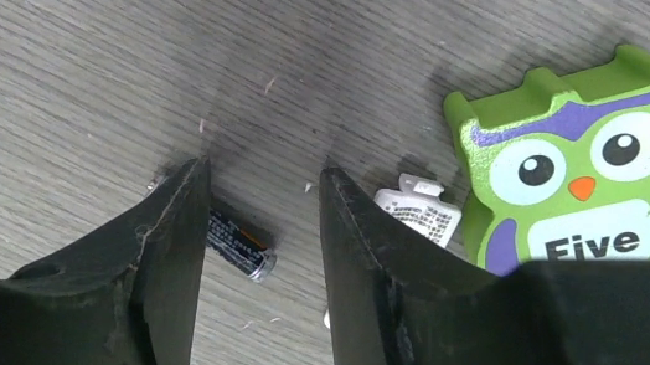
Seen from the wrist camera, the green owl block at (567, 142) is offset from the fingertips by 7.1 cm to the right.
